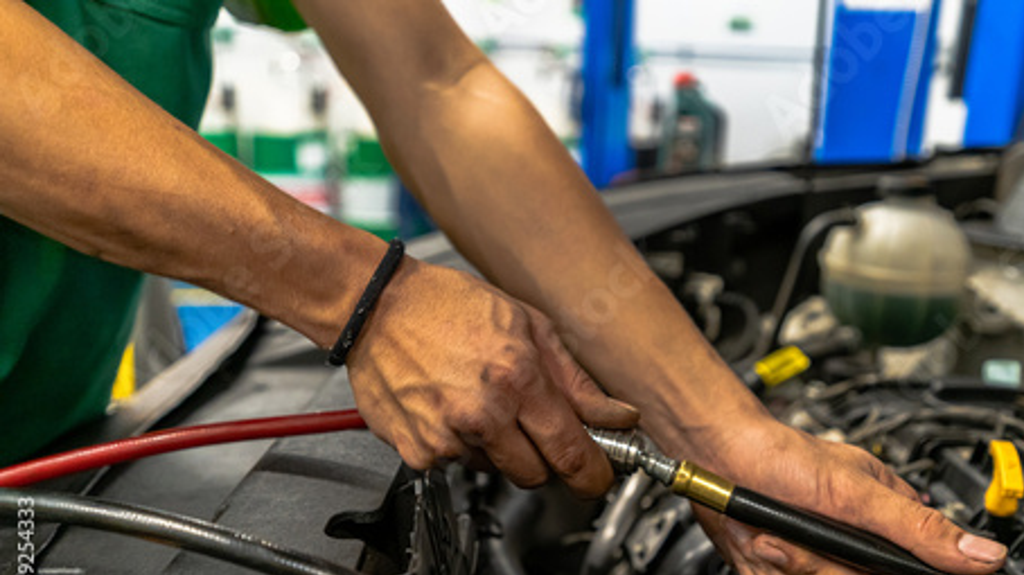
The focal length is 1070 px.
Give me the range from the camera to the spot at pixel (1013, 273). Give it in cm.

113.9 centimeters

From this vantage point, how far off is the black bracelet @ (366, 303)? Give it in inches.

19.3 inches

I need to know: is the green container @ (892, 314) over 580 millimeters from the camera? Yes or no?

yes

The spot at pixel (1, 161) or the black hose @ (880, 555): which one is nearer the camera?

the spot at pixel (1, 161)

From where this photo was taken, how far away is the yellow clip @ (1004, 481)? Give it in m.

0.563 meters

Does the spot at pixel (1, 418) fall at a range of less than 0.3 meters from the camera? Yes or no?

no

